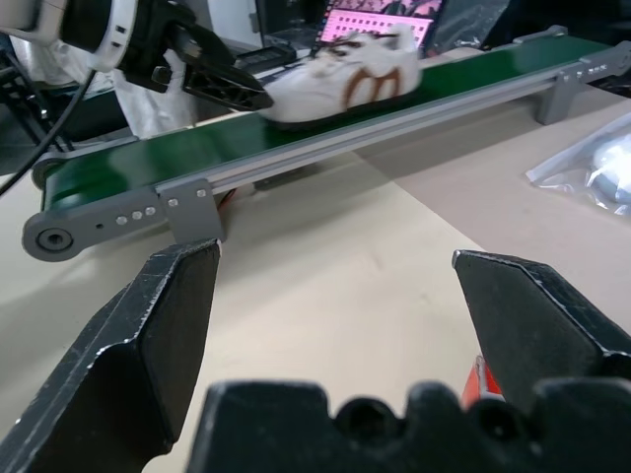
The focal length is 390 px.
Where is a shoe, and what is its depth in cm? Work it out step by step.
Pixel: (340, 80)
Endpoints: (328, 45), (347, 110)
Apparent span = √((347 - 328)² + (110 - 45)²) = 68 px
Actual span ≈ 5.8 cm
Distance = focal length · actual span / apparent span = 390 · 5.8 / 68 = 33.3 cm
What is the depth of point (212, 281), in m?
0.096
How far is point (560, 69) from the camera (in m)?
0.431
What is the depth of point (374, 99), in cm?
36.2
